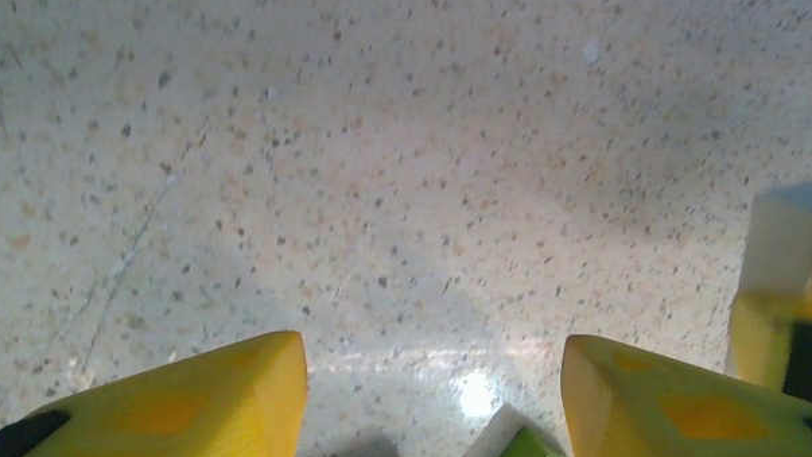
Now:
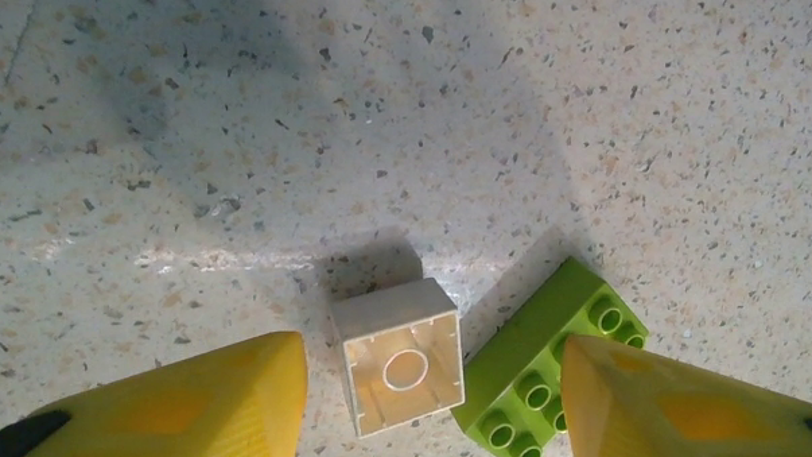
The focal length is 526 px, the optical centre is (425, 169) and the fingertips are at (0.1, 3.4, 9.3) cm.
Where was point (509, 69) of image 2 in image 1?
[451, 294]
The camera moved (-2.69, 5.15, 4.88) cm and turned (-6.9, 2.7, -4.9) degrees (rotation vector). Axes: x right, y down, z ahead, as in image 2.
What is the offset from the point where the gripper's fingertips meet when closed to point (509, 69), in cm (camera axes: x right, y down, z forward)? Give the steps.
In image 1: (451, 294)
Lens distortion: small
With the camera's turn undone = (451, 294) rotated by (6.9, -2.7, 4.9) degrees = (418, 229)
Shift in y = 229 - 69 = 160 px
Pixels from centre = 229 - 169 = 60 px
Depth = (focal length · move down - pixels from centre · move ahead) / shift = (526 · 5.15 - 60 · 4.88) / 160 = (2708.9 - 292.8) / 160 = 2416.1 / 160 = 15.1 cm
Right of the camera = (x - centre x) · depth / focal length = (509 - 425) · 15.1 / 526 = 2.4 cm
Down from the camera = (y - centre y) · depth / focal length = (69 - 169) · 15.1 / 526 = -2.9 cm
Offset = (right, down, depth) - fingertips = (2.4, -2.9, 15.1) - (0.1, 3.4, 9.3) = (2.3, -6.3, 5.8) cm
Between the fingers? no
